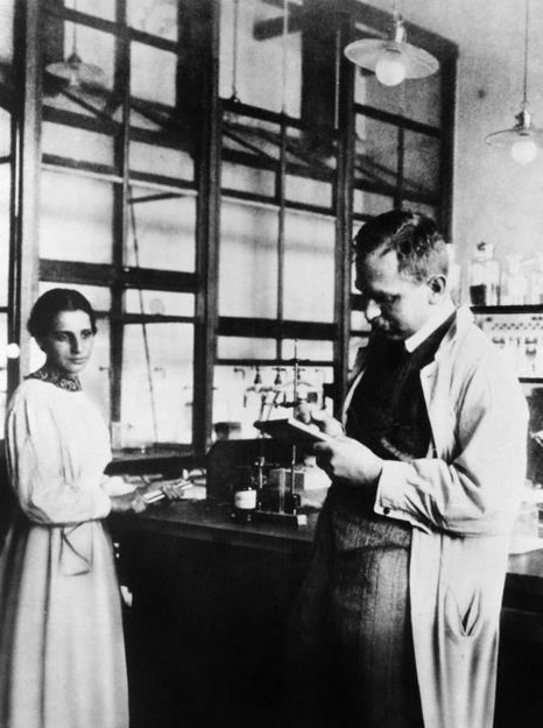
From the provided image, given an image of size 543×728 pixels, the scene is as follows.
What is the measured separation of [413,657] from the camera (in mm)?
1873

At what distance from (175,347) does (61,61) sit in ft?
5.40

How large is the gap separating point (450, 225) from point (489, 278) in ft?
4.07

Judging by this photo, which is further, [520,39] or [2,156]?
[520,39]

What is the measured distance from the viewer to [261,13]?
5.62 metres

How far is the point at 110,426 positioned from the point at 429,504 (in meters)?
3.15

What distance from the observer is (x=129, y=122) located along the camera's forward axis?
188 inches

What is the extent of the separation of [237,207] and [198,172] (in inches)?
15.3

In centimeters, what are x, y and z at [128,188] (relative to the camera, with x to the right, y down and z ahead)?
(-76, -93, 475)

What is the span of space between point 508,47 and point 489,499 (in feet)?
17.5

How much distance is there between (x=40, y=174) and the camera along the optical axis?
424 cm

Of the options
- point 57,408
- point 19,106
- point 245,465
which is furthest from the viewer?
point 19,106

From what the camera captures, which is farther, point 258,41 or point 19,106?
point 258,41

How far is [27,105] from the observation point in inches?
164

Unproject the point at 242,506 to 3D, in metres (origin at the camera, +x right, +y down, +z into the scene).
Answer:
(-0.09, 0.45, 2.86)

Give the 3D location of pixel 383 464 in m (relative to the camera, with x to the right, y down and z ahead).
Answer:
(0.23, 0.21, 1.85)

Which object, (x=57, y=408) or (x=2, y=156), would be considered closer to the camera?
(x=57, y=408)

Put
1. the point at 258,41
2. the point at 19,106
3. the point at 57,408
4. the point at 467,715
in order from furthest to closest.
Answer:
1. the point at 258,41
2. the point at 19,106
3. the point at 57,408
4. the point at 467,715

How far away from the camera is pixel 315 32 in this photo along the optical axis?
593cm

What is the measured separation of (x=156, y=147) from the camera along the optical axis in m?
4.94

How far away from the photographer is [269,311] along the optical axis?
5606 millimetres

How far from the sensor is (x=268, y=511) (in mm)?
2829

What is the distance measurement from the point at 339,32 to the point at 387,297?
180 inches
